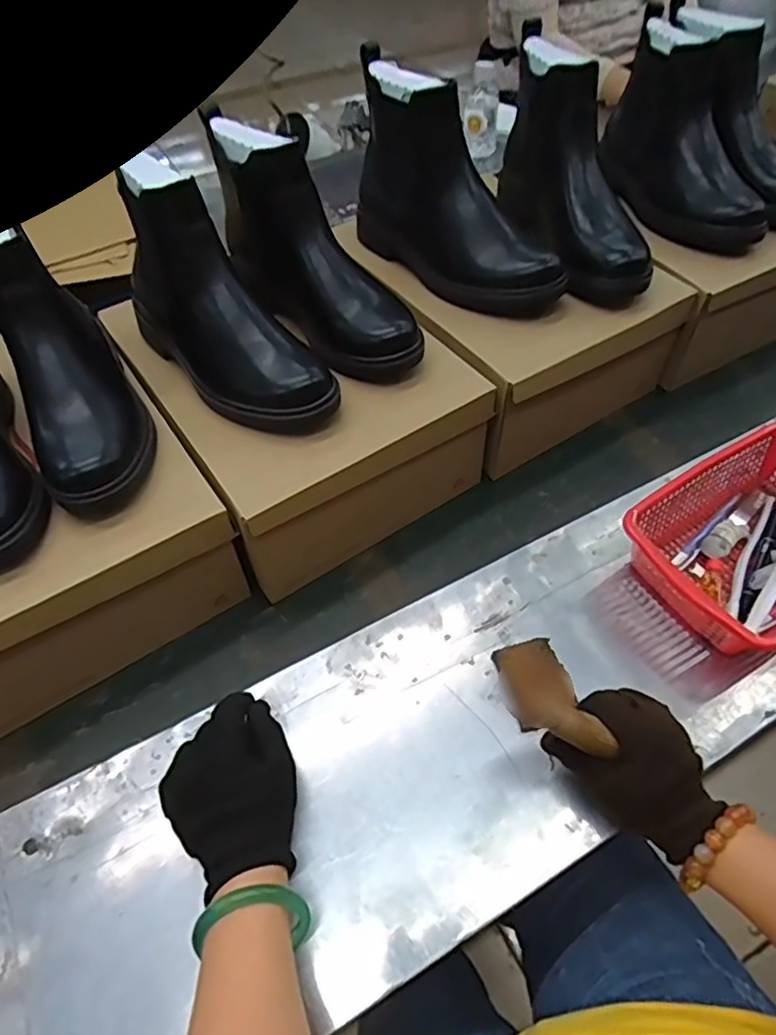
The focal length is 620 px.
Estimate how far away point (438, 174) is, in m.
0.57
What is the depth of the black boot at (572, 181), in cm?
63.1
